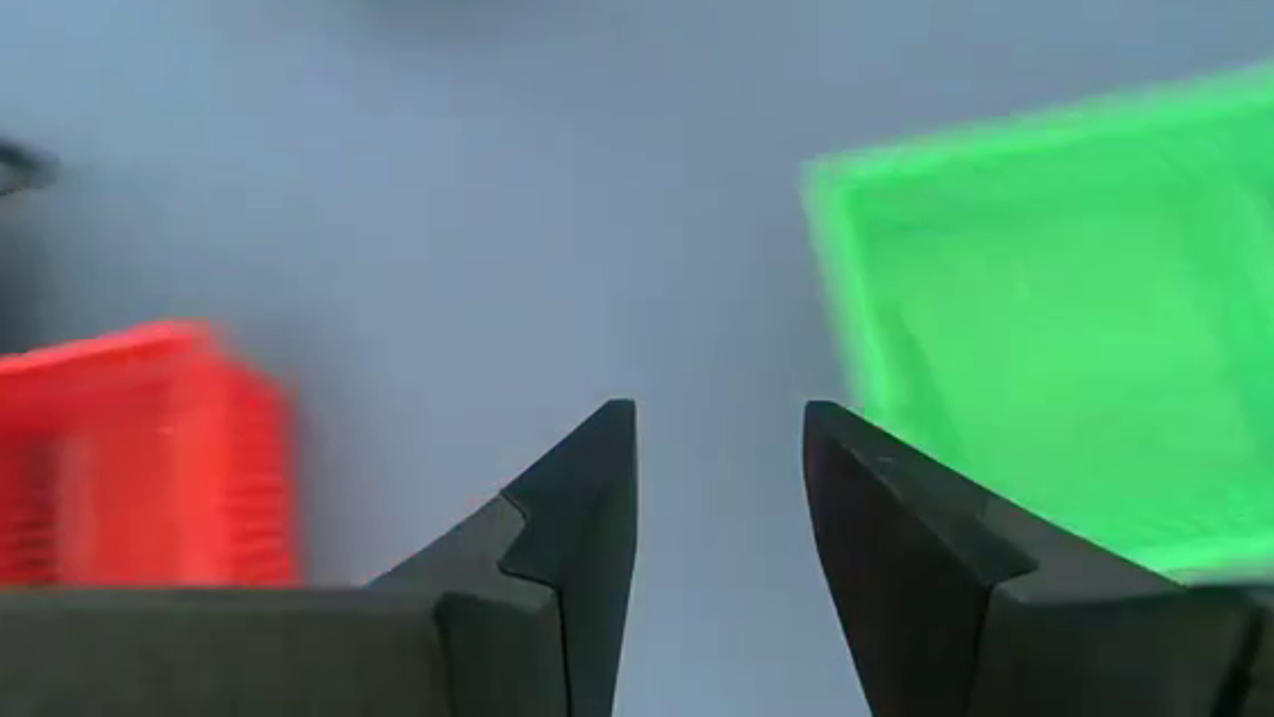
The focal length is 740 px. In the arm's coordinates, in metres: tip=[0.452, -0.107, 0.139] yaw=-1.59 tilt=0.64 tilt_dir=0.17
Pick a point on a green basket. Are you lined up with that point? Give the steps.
Green basket: at (1097, 260)
Spot straight below the gripper: (745, 489)
Offset right in the picture: about 0.119 m
Offset up in the picture: about 0.071 m
Picture right, in the arm's axes = (cos(yaw), sin(yaw)) = (cos(-1.59), sin(-1.59)) = (-0.019, -1.000)
Picture up, in the arm's axes = (-sin(yaw), cos(yaw)) = (1.000, -0.019)
Move = offset right * picture right + offset up * picture up = 0.119 * (-0.019, -1.000) + 0.071 * (1.000, -0.019) = (0.069, -0.120) m
New position = tip + move = (0.452, -0.107) + (0.069, -0.120) = (0.521, -0.227) m
Distance to move = sqrt(0.069^2 + (-0.120)^2) = 0.138 m
Lined up (within 0.02 m)? 0.138 >= 0.02, so no
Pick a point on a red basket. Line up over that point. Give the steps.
Red basket: at (108, 476)
Spot straight below the gripper: (745, 489)
Offset right in the picture: about -0.236 m
Offset up in the picture: about 0.006 m
Picture right, in the arm's axes = (cos(yaw), sin(yaw)) = (cos(-1.59), sin(-1.59)) = (-0.019, -1.000)
Picture up, in the arm's axes = (-sin(yaw), cos(yaw)) = (1.000, -0.019)
Move = offset right * picture right + offset up * picture up = -0.236 * (-0.019, -1.000) + 0.006 * (1.000, -0.019) = (0.010, 0.236) m
New position = tip + move = (0.452, -0.107) + (0.010, 0.236) = (0.462, 0.129) m
Distance to move = sqrt(0.010^2 + 0.236^2) = 0.236 m
Lined up before the move (within 0.02 m)? 0.236 >= 0.02, so no
